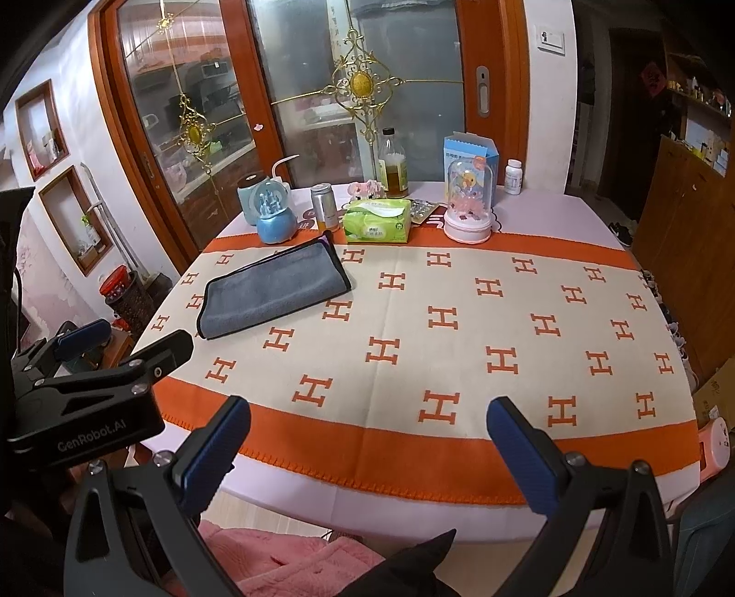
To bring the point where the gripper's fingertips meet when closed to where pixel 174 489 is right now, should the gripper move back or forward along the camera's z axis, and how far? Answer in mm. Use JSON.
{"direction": "back", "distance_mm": 71}

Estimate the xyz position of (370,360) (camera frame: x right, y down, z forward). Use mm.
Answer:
(2, 64, 399)

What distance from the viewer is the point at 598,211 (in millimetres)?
2032

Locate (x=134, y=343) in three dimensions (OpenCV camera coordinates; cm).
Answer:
(-133.5, 16.0, 118.4)

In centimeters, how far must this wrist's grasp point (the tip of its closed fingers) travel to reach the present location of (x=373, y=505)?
22.6

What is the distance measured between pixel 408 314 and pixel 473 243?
0.237m

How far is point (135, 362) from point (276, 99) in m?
0.951

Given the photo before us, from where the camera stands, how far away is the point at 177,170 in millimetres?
937

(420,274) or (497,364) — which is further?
(420,274)

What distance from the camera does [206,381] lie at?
40.5 centimetres

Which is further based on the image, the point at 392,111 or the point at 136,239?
the point at 136,239

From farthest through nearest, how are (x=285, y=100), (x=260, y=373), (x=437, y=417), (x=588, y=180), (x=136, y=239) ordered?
1. (x=588, y=180)
2. (x=136, y=239)
3. (x=285, y=100)
4. (x=260, y=373)
5. (x=437, y=417)

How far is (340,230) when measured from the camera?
64.5 centimetres

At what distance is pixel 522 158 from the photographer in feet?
2.187

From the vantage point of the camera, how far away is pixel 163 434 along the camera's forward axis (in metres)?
0.341

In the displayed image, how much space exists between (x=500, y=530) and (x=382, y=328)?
1.097 ft

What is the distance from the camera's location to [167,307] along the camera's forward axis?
1.841 feet

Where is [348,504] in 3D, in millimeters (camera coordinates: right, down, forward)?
(-24, 218, 270)

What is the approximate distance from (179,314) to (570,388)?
75.5cm

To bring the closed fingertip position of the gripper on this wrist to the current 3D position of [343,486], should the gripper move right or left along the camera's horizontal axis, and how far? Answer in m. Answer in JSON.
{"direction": "left", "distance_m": 0.031}

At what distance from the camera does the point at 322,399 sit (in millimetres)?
366

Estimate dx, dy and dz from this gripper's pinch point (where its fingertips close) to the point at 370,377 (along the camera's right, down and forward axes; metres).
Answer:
(0.000, 0.049, 0.252)

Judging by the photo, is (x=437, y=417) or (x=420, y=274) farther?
(x=420, y=274)

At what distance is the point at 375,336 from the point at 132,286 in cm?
144.9

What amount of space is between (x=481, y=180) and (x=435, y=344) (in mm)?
341

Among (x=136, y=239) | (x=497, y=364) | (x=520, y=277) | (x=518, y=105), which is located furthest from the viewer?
(x=136, y=239)

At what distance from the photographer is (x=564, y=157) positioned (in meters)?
0.618
